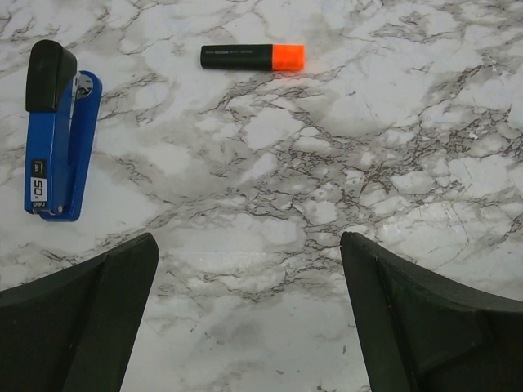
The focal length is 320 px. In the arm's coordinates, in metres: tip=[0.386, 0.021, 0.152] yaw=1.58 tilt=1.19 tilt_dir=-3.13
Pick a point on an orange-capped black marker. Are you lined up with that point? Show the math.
Orange-capped black marker: at (251, 57)
Spot straight below the gripper: (253, 269)
Error right in the image ≈ -0.003 m
Error up in the image ≈ 0.205 m
Image right, in the arm's axes = (cos(yaw), sin(yaw)) = (cos(1.58), sin(1.58)) = (-0.009, 1.000)
Image up, in the arm's axes = (-sin(yaw), cos(yaw)) = (-1.000, -0.009)
Move = error right · image right + error up · image up = -0.003 · (-0.009, 1.000) + 0.205 · (-1.000, -0.009) = (-0.205, -0.005) m
New position = tip + move = (0.386, 0.021) + (-0.205, -0.005) = (0.181, 0.016) m
Distance to move = √((-0.205)² + (-0.005)²) = 0.205 m
Lined up (within 0.02 m)? 0.205 ≥ 0.02, so no
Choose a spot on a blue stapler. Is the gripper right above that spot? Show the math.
Blue stapler: at (62, 95)
Spot straight below the gripper: (253, 269)
Error right in the image ≈ -0.161 m
Error up in the image ≈ 0.139 m
Image right, in the arm's axes = (cos(yaw), sin(yaw)) = (cos(1.58), sin(1.58)) = (-0.009, 1.000)
Image up, in the arm's axes = (-sin(yaw), cos(yaw)) = (-1.000, -0.009)
Move = error right · image right + error up · image up = -0.161 · (-0.009, 1.000) + 0.139 · (-1.000, -0.009) = (-0.138, -0.162) m
New position = tip + move = (0.386, 0.021) + (-0.138, -0.162) = (0.248, -0.141) m
Distance to move = √((-0.138)² + (-0.162)²) = 0.213 m
Lined up (within 0.02 m)? 0.213 ≥ 0.02, so no
